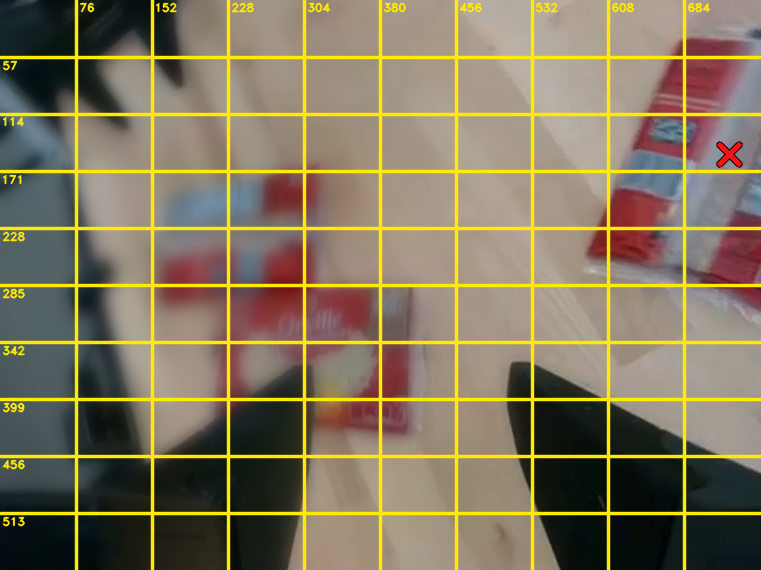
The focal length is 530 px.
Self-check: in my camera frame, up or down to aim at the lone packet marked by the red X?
Go up to aim at the lone packet marked by the red X.
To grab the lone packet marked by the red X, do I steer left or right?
The lone packet marked by the red X? right.
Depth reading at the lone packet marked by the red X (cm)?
Maybe 31.4 cm.
